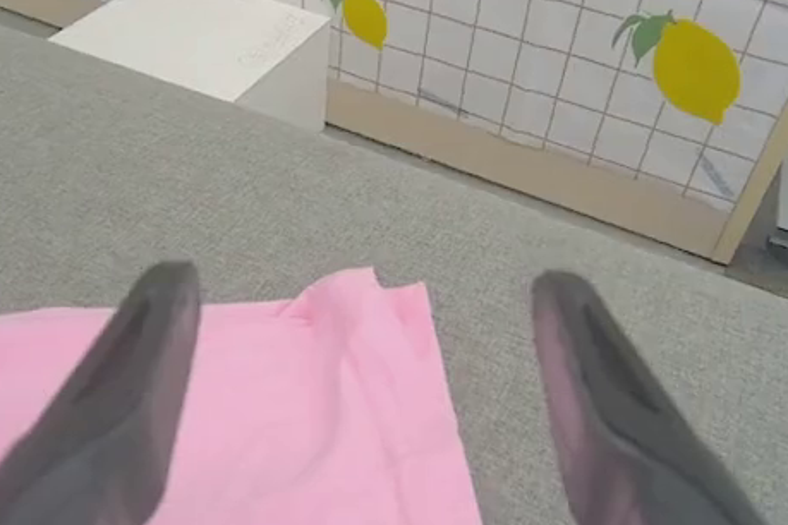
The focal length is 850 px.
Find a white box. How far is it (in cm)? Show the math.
Location: (200, 48)
Edge pixels: (108, 2), (327, 76)
Apparent size = sqrt((327 - 108)^2 + (76 - 2)^2) = 231 px
Real size ≈ 25.1 cm
Distance = focal length * real size / apparent size = 850 * 25.1 / 231 = 92.4 cm
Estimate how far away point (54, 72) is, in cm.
42.0
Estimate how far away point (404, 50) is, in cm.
91.1
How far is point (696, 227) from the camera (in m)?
0.86
